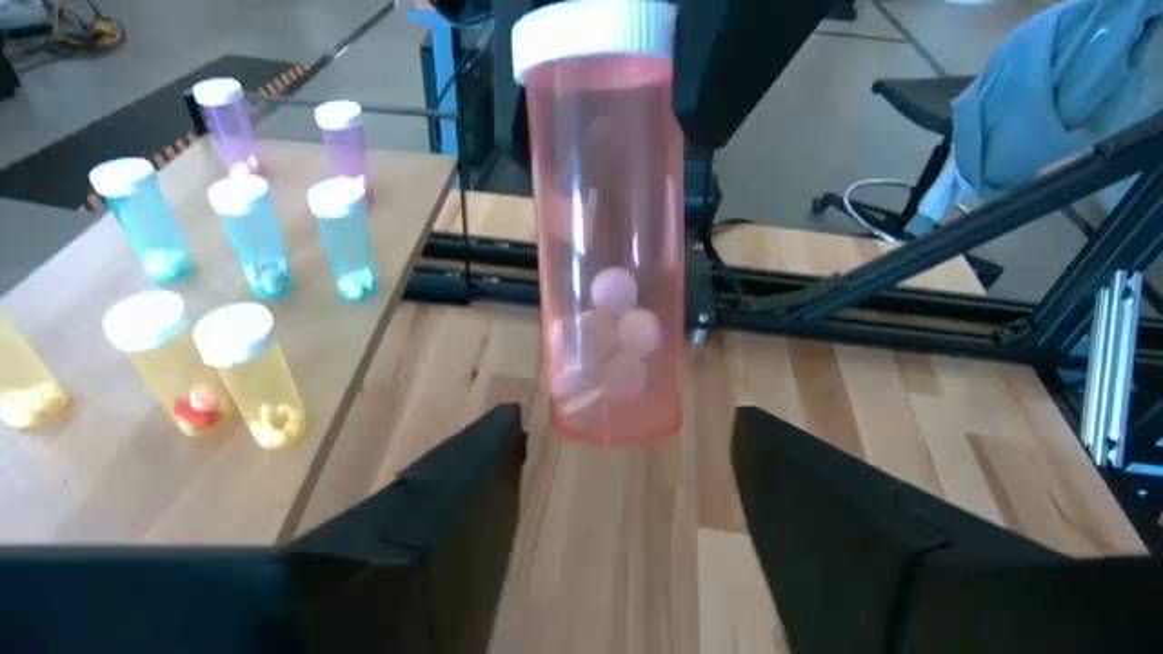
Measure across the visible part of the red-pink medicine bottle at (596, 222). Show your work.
True span: about 2.3 cm
Opposite edges: (537, 226), (684, 217)
Apparent span = sqrt((684 - 537)^2 + (226 - 217)^2) = 147 px
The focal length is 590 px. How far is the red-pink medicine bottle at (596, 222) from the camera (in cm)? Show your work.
Distance = focal length * true span / apparent span = 590 * 2.3 / 147 = 9.2 cm
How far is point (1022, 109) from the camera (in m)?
1.486
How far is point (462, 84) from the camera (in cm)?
157.0
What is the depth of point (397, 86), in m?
2.942
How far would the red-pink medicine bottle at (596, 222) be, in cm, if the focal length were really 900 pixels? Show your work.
Distance = focal length * true span / apparent span = 900 * 2.3 / 147 = 14.1 cm
